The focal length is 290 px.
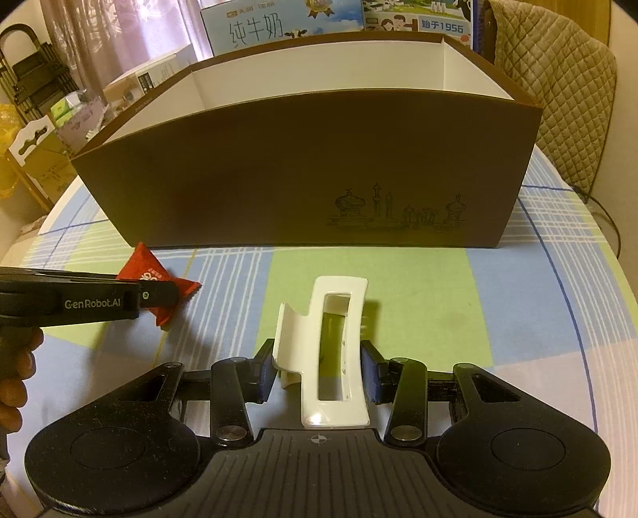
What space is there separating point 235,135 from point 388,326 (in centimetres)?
14.7

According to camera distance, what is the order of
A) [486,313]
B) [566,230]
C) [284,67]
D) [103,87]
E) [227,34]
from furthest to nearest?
[103,87] > [227,34] > [284,67] > [566,230] > [486,313]

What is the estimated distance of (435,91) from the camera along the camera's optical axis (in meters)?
0.118

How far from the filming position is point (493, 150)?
0.449 feet

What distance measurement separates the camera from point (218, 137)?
15.6 cm

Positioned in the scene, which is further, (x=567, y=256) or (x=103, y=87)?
(x=103, y=87)

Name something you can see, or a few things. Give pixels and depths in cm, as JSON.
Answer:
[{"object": "checked tablecloth", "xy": [399, 287], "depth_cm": 19.6}, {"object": "box", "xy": [311, 167], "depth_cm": 16.9}, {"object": "white hair clip", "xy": [333, 350], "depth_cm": 15.2}, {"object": "tabletop", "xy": [418, 303], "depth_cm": 18.6}]

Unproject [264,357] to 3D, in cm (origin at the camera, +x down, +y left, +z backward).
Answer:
(3.3, 2.2, -11.5)

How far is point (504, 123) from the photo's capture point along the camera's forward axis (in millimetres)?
121

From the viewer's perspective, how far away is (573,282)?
0.558ft

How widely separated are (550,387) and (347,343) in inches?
5.30

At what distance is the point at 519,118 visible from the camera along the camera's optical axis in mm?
116

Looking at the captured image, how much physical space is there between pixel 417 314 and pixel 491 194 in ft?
0.301

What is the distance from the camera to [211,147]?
0.532ft

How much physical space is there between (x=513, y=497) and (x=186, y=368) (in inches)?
7.65

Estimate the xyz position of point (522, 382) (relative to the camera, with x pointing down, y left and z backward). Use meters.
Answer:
(0.064, -0.122, -0.140)

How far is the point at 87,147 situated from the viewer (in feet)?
0.618

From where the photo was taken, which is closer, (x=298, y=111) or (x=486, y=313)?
(x=298, y=111)
